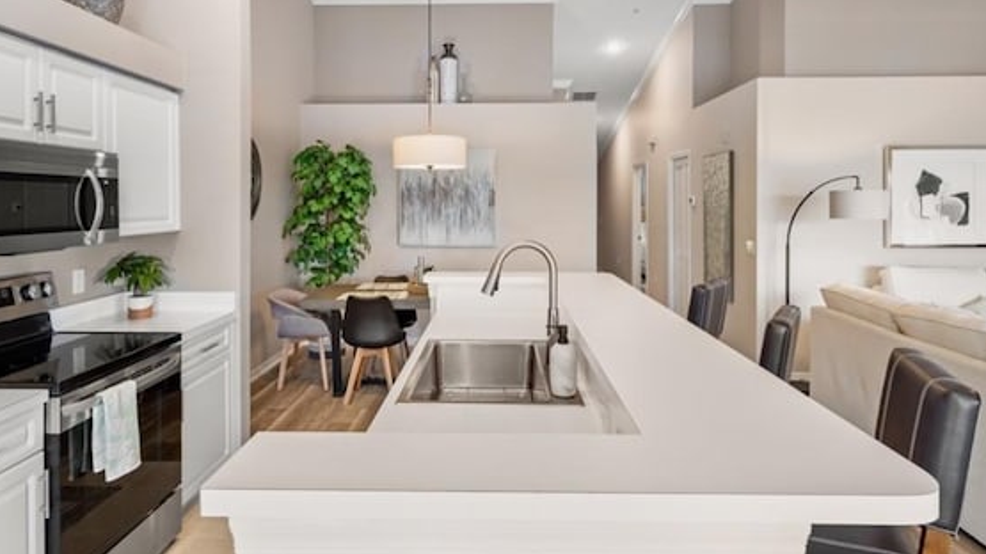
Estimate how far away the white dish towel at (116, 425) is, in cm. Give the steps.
Edges: (112, 386), (117, 480)
True size ≈ 32.1 cm
Size in the image = √((117 − 112)² + (480 − 386)²) = 94 px
Focal length ≈ 680 px
Depth = focal length × true size / size in the image = 680 × 32.1 / 94 = 232.2 cm
